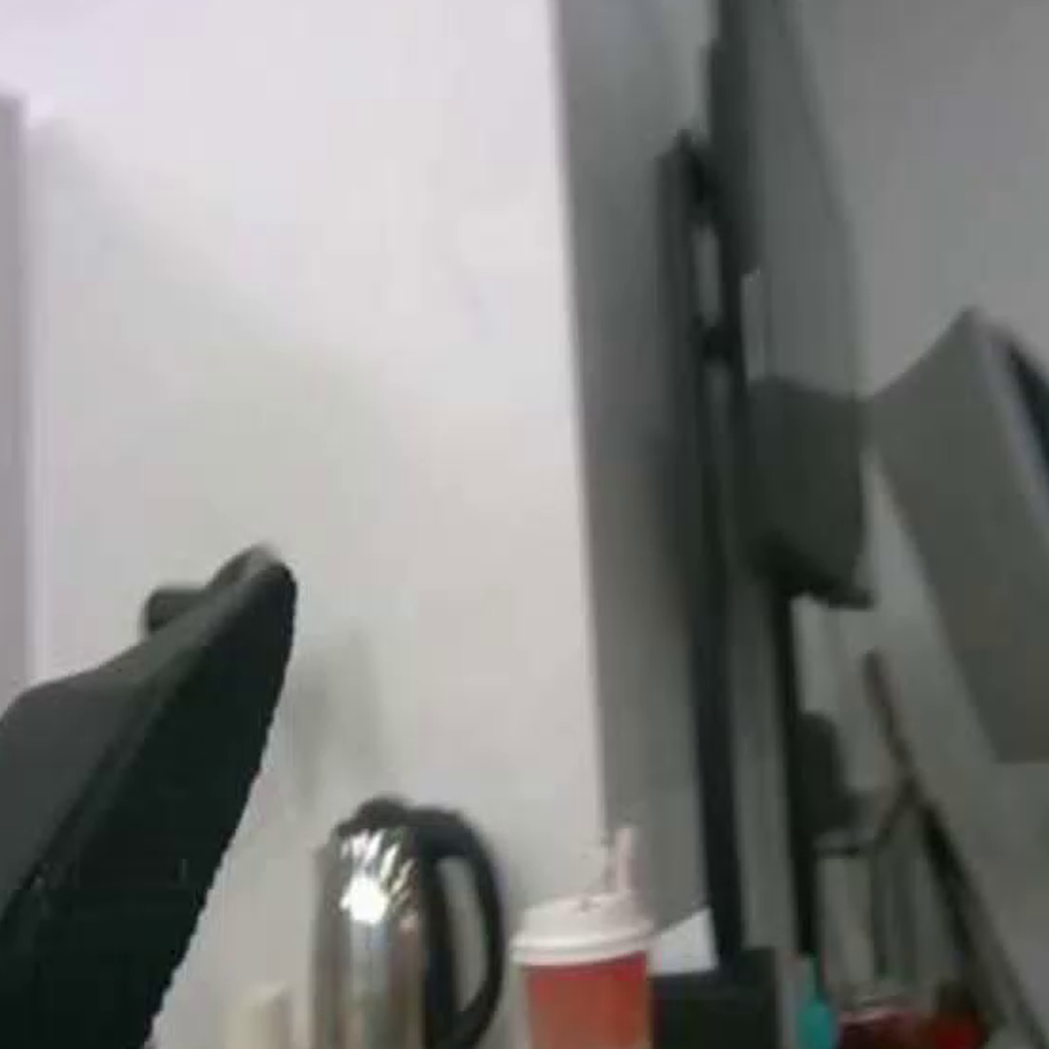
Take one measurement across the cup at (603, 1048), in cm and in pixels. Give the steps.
Physical size ≈ 6.9 cm
Edges: (533, 1048), (648, 1048)
Size in the image = 648 − 533 = 115 px
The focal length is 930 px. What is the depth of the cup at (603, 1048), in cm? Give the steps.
Depth = focal length × physical size / size in the image = 930 × 6.9 / 115 = 55.8 cm
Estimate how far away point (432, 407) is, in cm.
108.0
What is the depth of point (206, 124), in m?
1.219
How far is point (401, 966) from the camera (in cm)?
93.0
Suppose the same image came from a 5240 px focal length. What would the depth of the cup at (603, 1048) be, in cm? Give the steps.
Depth = focal length × physical size / size in the image = 5240 × 6.9 / 115 = 314.4 cm
